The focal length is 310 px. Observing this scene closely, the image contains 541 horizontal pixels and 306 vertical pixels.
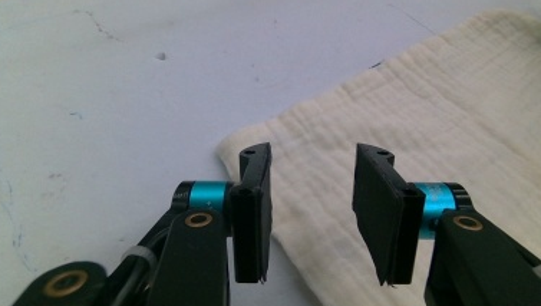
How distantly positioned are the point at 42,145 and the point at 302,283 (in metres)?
0.132

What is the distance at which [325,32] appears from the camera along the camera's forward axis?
223mm

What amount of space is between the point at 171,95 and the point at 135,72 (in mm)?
28

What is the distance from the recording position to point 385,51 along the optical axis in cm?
21.9

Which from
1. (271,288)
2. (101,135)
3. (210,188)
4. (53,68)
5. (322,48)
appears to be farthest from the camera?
(322,48)

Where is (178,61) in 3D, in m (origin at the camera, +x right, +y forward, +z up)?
(-0.055, 0.189, 0.055)

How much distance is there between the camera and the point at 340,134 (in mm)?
171

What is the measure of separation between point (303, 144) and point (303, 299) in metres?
0.075

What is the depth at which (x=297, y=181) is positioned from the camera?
150 mm

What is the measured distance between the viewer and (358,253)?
0.437 feet

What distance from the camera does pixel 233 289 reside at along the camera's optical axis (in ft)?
0.394

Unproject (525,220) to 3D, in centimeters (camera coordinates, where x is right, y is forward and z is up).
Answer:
(13.0, 15.2, -3.4)

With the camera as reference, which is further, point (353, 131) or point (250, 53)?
point (250, 53)

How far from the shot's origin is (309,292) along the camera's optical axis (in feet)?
0.402

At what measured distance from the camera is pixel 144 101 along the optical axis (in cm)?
16.8

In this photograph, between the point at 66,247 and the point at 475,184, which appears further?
the point at 475,184

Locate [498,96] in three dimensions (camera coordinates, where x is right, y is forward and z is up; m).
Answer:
(0.156, 0.205, 0.038)

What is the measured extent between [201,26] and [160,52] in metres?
0.037

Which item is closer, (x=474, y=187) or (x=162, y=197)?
(x=162, y=197)

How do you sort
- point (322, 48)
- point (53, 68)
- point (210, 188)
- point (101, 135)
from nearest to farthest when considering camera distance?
point (210, 188)
point (101, 135)
point (53, 68)
point (322, 48)

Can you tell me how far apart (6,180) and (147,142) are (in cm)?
5.7

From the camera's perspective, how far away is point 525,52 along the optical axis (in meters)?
0.241

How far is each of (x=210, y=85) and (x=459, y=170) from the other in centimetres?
14.7
